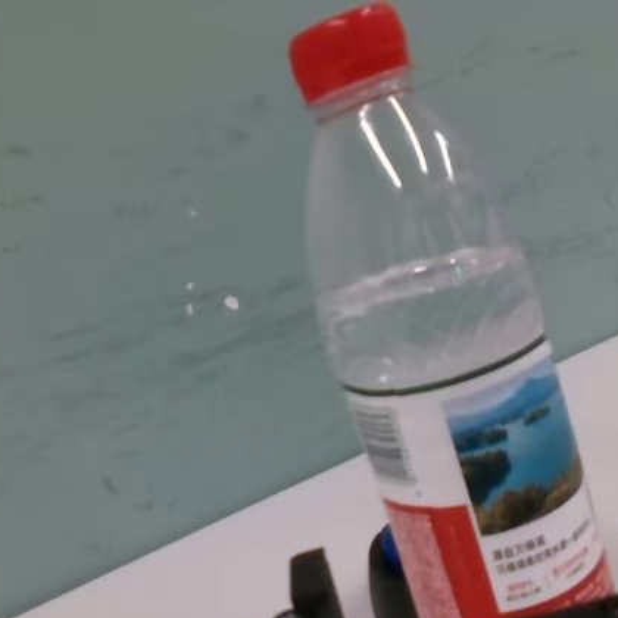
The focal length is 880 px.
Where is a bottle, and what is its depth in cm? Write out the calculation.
Pixel: (430, 317)
Edges: (329, 351), (533, 284)
Size in the image = √((533 − 329)² + (351 − 284)²) = 215 px
Real size ≈ 6.1 cm
Depth = focal length × real size ÷ size in the image = 880 × 6.1 ÷ 215 = 25.0 cm
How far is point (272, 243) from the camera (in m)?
0.546
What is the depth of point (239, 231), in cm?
53.7
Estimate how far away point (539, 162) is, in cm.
62.2
